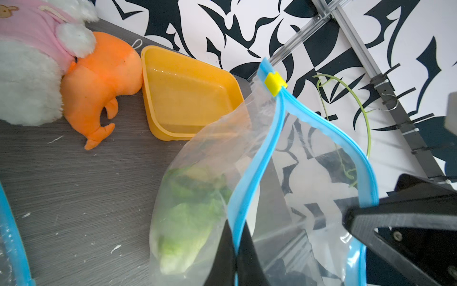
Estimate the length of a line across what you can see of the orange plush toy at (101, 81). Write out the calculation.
Real span ≈ 18.9 cm
Endpoints: (72, 127), (127, 43)
Apparent span = √((127 - 72)² + (127 - 43)²) = 100 px
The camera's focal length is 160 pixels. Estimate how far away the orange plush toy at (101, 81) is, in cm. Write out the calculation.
Distance from the camera = focal length · real span / apparent span = 160 · 18.9 / 100 = 30.2 cm
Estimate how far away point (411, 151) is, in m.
0.443
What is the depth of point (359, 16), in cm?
55.9
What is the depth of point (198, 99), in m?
0.550
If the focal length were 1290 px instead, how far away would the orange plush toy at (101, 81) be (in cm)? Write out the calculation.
Distance from the camera = focal length · real span / apparent span = 1290 · 18.9 / 100 = 243.8 cm
